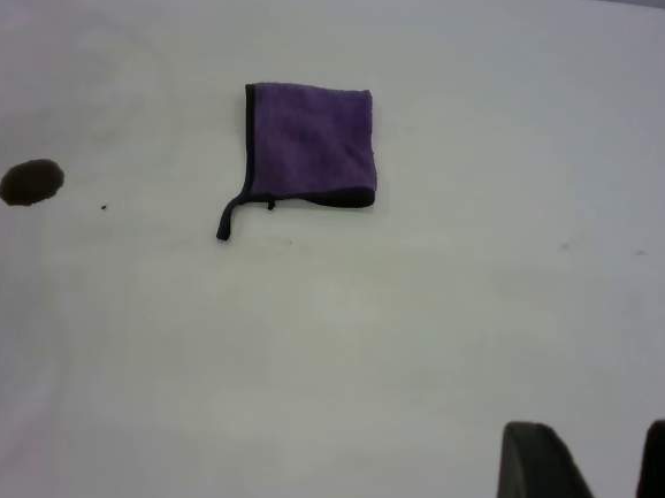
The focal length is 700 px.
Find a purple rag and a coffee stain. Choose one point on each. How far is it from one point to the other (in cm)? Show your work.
Purple rag: pixel (310, 145), depth ≈ 59.3 cm
Coffee stain: pixel (31, 182), depth ≈ 57.4 cm
Offset in the image plane ≈ 22.9 cm
Depth offset = 59.3 − 57.4 = 1.9 cm
Straight-line distance = √(offset in the image plane² + depth offset²) = √(22.9² + 1.9²) = 23.0 cm
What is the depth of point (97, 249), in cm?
54.5
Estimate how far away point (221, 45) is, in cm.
66.0
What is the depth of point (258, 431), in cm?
47.8
